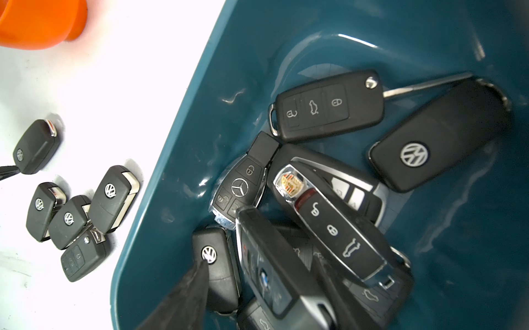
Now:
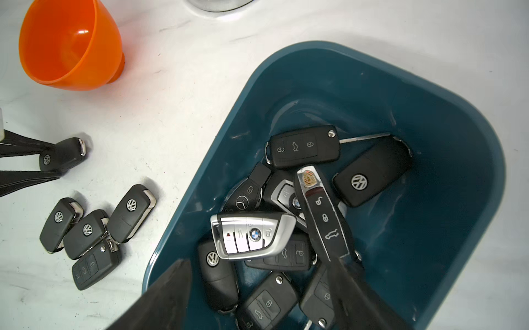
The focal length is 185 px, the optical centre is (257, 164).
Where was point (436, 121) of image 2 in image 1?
out of view
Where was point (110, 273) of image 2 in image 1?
[99, 266]
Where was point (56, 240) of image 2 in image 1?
[42, 229]
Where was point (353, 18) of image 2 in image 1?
out of view
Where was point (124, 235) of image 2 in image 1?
[107, 225]
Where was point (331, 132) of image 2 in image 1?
[370, 80]
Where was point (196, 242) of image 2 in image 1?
[184, 236]
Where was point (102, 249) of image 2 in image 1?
[85, 240]
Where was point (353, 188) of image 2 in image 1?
[404, 164]
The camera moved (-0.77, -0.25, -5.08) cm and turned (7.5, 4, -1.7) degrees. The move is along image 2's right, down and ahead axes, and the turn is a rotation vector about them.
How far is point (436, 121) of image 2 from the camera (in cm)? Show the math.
Same point in image 1: out of view, so can't triangulate
Depth by eye ~ 12.6 cm
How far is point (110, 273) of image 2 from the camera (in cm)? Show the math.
Same point in image 1: (99, 266)
Lens distortion: small, but non-square pixels can throw off triangulation
Depth by eye ~ 22.8 cm
